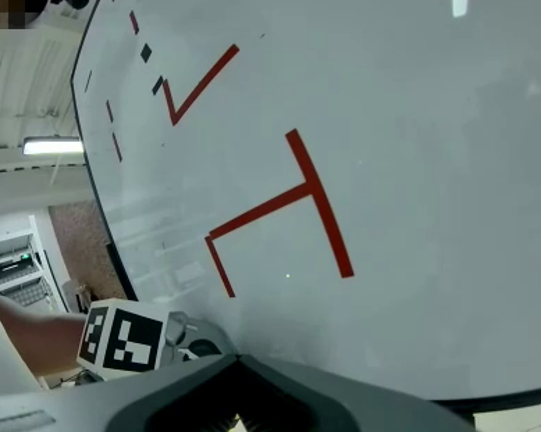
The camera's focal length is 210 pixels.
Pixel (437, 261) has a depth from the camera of 0.124 m.
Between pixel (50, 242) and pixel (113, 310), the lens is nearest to pixel (113, 310).
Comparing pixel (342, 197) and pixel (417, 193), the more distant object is pixel (342, 197).
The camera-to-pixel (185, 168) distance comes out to 0.237 m.
